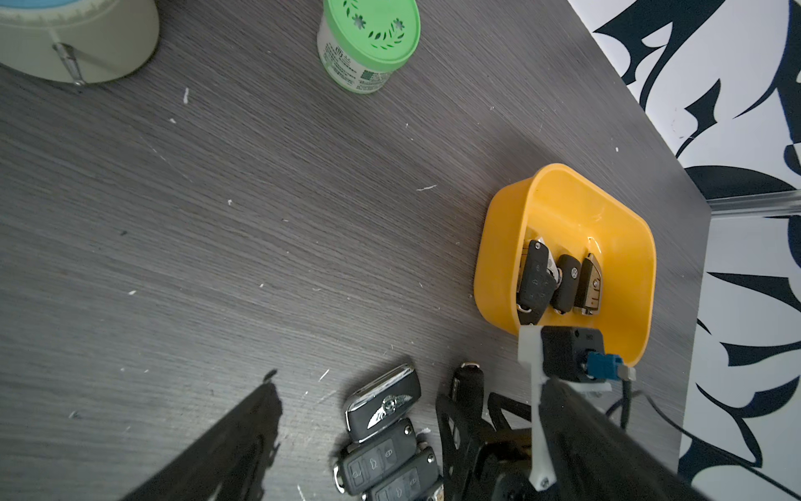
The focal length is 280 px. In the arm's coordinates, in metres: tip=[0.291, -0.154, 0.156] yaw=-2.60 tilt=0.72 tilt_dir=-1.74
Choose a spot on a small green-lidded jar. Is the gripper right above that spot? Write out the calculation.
Small green-lidded jar: pixel (368, 35)
Spot straight below the gripper: (316, 321)
Error right in the picture ≈ 0.021 m
Error up in the picture ≈ 0.187 m
Picture right, in the arm's axes = (cos(yaw), sin(yaw)) = (cos(-2.60), sin(-2.60)) = (-0.857, -0.516)
Picture up, in the arm's axes = (-sin(yaw), cos(yaw)) = (0.516, -0.857)
Move = error right × picture right + error up × picture up = 0.021 × (-0.857, -0.516) + 0.187 × (0.516, -0.857) = (0.078, -0.171) m
Target = tip + move = (0.291, -0.154) + (0.078, -0.171) = (0.369, -0.325) m
Distance to move = √(0.078² + (-0.171)²) = 0.188 m
Lined up (within 0.02 m)? 0.188 ≥ 0.02, so no
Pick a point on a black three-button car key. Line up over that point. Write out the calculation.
Black three-button car key: pixel (371, 463)
Spot straight below the gripper: (316, 321)
Error right in the picture ≈ 0.040 m
Error up in the picture ≈ -0.104 m
Picture right, in the arm's axes = (cos(yaw), sin(yaw)) = (cos(-2.60), sin(-2.60)) = (-0.857, -0.516)
Picture up, in the arm's axes = (-sin(yaw), cos(yaw)) = (0.516, -0.857)
Move = error right × picture right + error up × picture up = 0.040 × (-0.857, -0.516) + (-0.104) × (0.516, -0.857) = (-0.088, 0.068) m
Target = tip + move = (0.291, -0.154) + (-0.088, 0.068) = (0.203, -0.086) m
Distance to move = √((-0.088)² + 0.068²) = 0.111 m
Already lined up (within 0.02 m)? 0.111 ≥ 0.02, so no
